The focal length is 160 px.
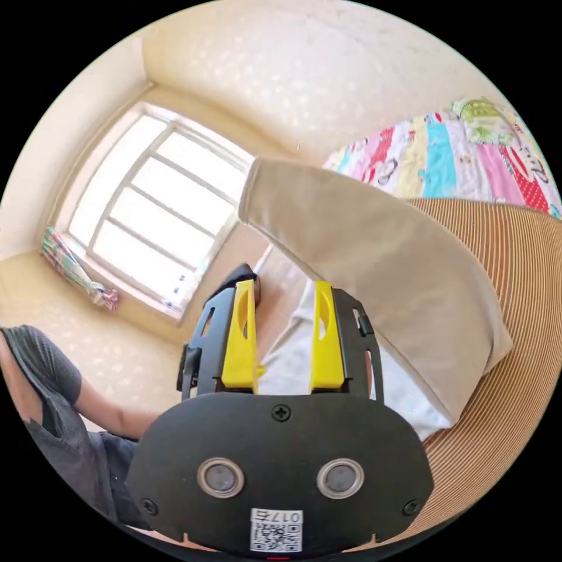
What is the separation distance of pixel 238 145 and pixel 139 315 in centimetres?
192.4

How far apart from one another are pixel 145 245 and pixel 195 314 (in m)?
0.855

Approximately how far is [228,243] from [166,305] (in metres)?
0.883

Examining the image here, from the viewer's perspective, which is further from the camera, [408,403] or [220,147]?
[220,147]

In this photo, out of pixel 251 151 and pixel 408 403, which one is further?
pixel 251 151

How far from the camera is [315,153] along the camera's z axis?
1166 millimetres

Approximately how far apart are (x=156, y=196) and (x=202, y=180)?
48.6 cm

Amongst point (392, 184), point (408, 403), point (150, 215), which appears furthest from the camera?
point (150, 215)

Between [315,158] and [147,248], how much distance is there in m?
1.810

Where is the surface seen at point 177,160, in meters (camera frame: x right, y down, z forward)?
(-1.054, -1.276, 1.165)

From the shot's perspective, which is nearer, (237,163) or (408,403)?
(408,403)

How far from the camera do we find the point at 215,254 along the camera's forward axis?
1.363 m

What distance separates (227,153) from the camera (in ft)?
4.174

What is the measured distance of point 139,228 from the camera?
3.890 feet

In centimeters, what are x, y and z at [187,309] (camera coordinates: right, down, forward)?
(-89.9, 21.6, 140.0)

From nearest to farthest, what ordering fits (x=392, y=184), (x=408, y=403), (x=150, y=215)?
(x=408, y=403) < (x=392, y=184) < (x=150, y=215)

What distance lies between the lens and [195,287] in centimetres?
137.1

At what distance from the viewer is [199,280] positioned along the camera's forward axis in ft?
4.481

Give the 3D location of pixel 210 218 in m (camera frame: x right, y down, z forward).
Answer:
(-0.687, -0.658, 1.417)

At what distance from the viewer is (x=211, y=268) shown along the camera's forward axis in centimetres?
137.7

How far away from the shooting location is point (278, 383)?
415 millimetres

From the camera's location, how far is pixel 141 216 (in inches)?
46.04

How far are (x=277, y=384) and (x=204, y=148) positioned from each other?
203.9 cm
